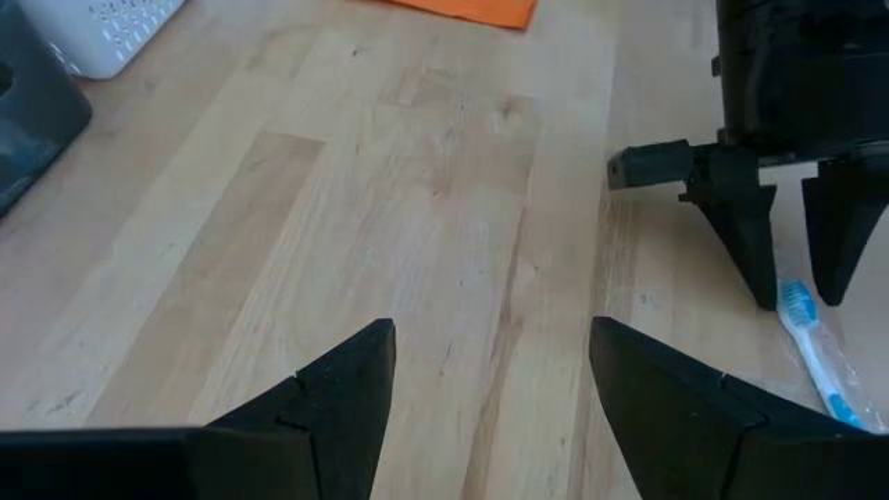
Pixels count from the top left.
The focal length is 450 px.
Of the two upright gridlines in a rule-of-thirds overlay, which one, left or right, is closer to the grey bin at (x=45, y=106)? Left
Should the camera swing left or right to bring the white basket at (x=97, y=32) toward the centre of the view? Left
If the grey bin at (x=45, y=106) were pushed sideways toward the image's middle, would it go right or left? Right
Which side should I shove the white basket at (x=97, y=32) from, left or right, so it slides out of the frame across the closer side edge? Right
